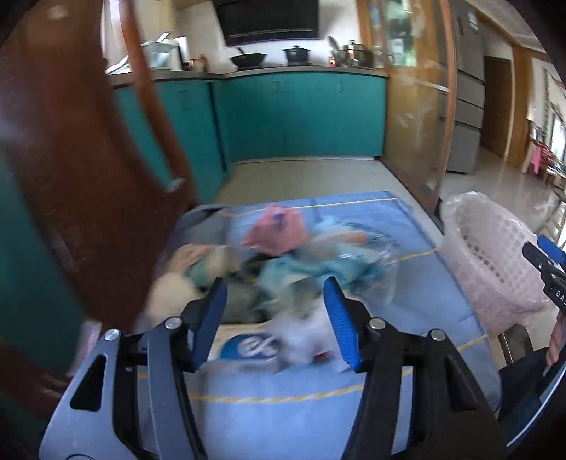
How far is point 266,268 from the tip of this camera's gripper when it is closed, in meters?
0.123

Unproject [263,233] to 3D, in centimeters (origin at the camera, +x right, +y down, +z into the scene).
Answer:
(-1.3, 0.6, 25.6)

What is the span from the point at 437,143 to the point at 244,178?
1292mm

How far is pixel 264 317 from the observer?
0.231 meters

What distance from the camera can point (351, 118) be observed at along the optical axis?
1.462m

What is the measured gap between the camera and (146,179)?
23.9cm

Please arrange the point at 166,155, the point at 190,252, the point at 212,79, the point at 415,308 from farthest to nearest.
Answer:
the point at 212,79 > the point at 166,155 > the point at 190,252 > the point at 415,308

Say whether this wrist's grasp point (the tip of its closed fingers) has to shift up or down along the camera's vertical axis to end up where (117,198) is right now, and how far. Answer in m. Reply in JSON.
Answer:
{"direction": "up", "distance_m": 0.066}

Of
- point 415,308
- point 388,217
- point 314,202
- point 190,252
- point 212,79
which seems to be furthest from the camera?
point 212,79

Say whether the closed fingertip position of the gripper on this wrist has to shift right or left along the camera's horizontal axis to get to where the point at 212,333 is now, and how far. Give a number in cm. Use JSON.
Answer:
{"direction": "left", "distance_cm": 2.7}

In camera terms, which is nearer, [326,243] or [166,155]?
[326,243]

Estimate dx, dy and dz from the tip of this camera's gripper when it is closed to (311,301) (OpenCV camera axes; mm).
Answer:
(41, 47, 97)

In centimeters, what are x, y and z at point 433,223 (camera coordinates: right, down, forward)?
(89.0, -2.0, 97.9)

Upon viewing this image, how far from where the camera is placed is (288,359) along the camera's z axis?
18.6cm

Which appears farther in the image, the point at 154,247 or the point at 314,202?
the point at 314,202

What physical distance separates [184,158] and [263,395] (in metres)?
0.364

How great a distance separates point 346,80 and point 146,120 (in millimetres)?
1570

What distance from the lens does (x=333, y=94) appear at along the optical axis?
53.77 inches

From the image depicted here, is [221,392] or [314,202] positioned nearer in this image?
[221,392]

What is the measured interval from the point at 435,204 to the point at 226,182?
1.365 metres

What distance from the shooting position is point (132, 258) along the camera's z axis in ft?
0.633

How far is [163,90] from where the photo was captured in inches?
25.05

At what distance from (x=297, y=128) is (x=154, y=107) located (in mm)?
1457

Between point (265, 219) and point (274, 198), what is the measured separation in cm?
102.5

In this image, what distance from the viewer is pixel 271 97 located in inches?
55.53

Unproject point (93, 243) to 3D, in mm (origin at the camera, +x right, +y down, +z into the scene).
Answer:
(-163, 14, 145)

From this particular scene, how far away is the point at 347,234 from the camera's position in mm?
261
